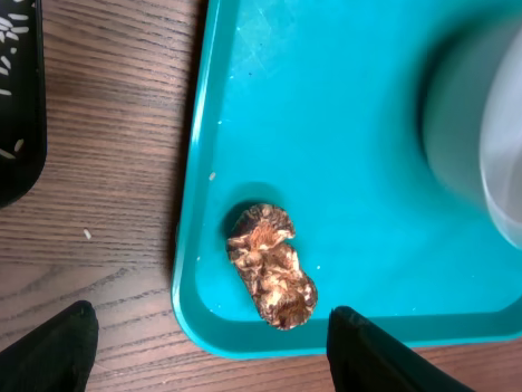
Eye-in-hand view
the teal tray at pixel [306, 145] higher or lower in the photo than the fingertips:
higher
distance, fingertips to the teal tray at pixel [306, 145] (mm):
123
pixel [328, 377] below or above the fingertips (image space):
below
